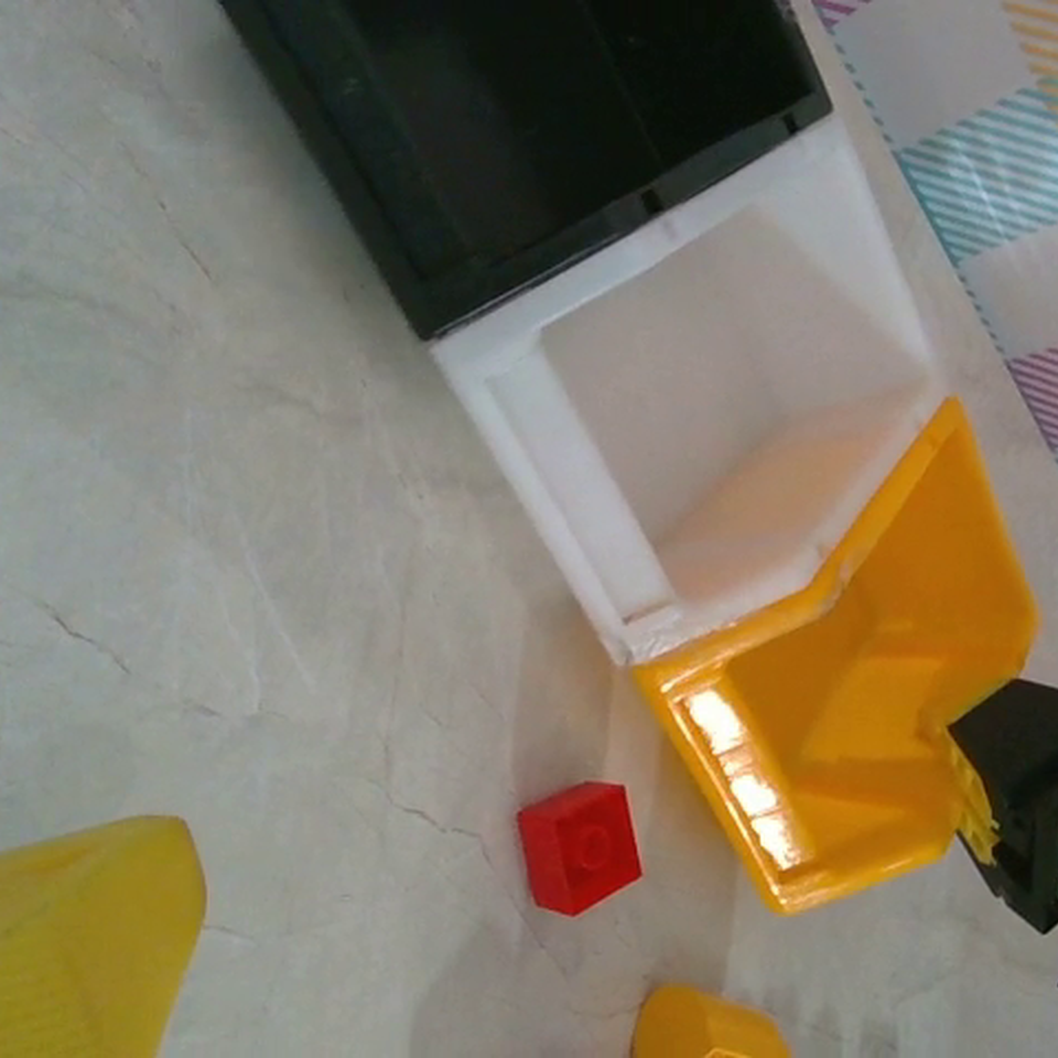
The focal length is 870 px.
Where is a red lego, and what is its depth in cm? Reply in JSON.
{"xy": [576, 836], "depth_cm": 27.3}
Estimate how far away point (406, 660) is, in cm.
26.4
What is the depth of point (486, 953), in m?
0.27
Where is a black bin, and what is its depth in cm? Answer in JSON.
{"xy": [492, 137], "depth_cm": 31.0}
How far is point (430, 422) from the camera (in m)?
0.28
